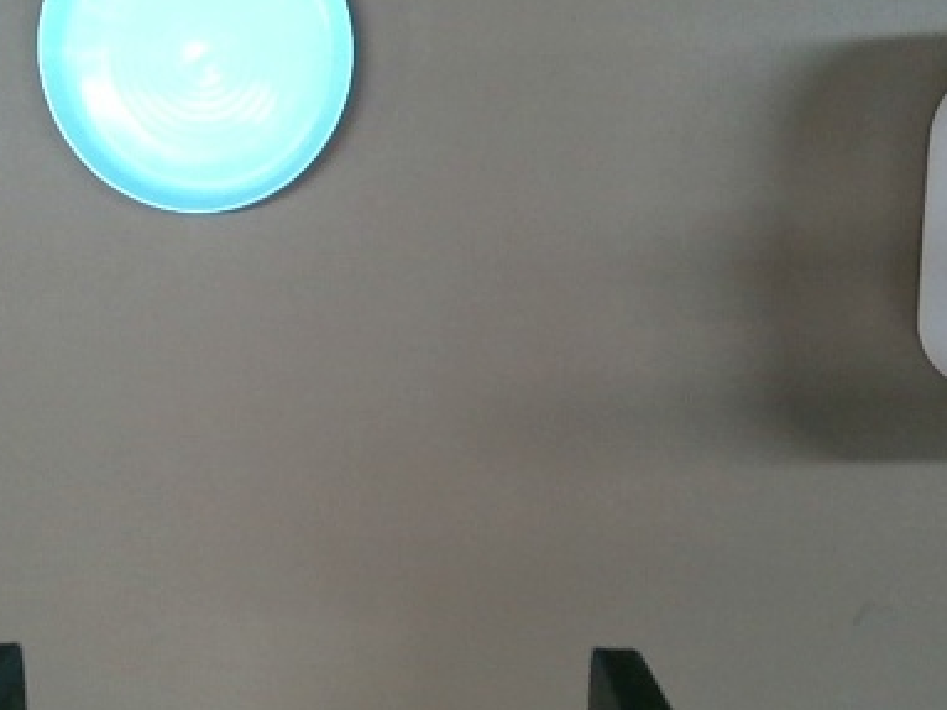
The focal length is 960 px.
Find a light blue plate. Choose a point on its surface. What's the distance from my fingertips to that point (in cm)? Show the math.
Where the fingertips would meet: at (306, 702), depth ≈ 16.4 cm
Light blue plate: at (196, 25), depth ≈ 56.4 cm
Forward = object depth - fingertip depth = 56.4 - 16.4 = 40.0 cm
Right of the fingertips ≈ -9.0 cm
Down from the fingertips ≈ -24.7 cm
Total distance = sqrt(forward^2 + right^2 + down^2) = sqrt(40.0^2 + (-9.0)^2 + (-24.7)^2) = 47.9 cm
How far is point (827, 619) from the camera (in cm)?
62.0
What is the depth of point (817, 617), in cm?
62.0
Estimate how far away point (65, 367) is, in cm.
61.1
